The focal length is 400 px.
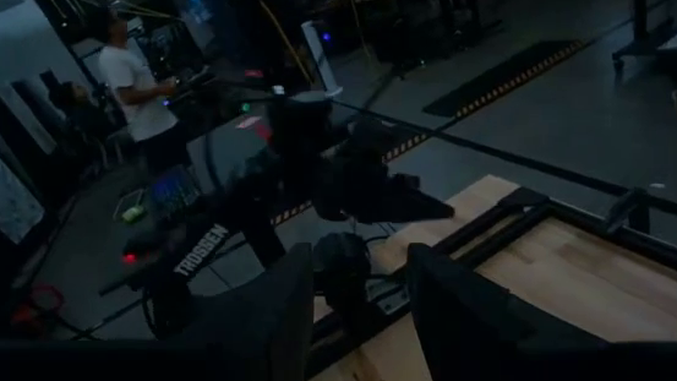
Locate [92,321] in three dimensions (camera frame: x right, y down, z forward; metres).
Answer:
(-1.617, 0.860, 2.556)

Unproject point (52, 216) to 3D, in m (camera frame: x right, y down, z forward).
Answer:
(-3.301, 0.296, 4.470)

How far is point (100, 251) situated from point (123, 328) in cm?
144.4

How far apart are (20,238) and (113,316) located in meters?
2.049

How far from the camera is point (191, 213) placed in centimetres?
107.4

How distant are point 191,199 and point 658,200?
186.3cm

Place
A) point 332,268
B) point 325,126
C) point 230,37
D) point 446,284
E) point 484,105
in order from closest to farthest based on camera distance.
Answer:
point 446,284 → point 325,126 → point 332,268 → point 230,37 → point 484,105

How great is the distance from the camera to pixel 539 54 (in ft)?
11.465

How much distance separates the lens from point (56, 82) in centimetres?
438.2

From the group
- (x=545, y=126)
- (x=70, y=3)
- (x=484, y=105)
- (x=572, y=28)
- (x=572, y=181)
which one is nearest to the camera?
(x=572, y=181)

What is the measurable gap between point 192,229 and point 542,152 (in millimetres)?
2276

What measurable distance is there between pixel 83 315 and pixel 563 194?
120.14 inches

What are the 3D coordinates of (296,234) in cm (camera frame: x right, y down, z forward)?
(-27.0, 28.4, 257.5)

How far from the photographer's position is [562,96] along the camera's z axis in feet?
9.092

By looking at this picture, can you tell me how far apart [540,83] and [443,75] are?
1.086m

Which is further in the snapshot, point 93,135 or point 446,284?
point 93,135

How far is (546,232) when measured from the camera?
2.141ft

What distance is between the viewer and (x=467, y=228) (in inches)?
27.82

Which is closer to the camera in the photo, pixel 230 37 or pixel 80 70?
pixel 230 37

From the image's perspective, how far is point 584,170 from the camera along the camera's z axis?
6.716 feet

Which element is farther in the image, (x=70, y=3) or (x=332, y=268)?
(x=70, y=3)

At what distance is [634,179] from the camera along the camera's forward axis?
1867 mm

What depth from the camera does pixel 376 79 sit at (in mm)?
4723
